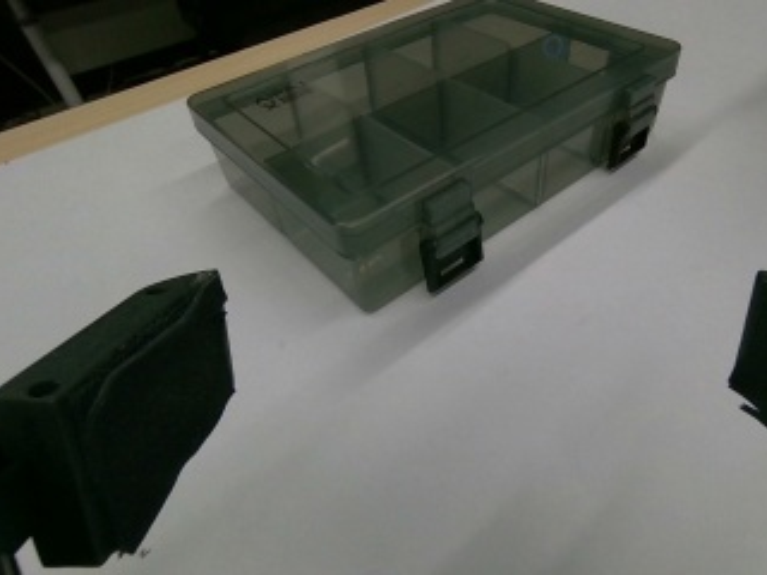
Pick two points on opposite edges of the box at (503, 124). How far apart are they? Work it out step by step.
Actual span: about 20.6 cm
Edge pixels: (263, 212), (677, 61)
Span in the image = sqrt((677 - 263)^2 + (212 - 61)^2) = 441 px
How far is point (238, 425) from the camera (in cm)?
17.0
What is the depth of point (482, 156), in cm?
19.2
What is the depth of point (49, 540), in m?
0.061
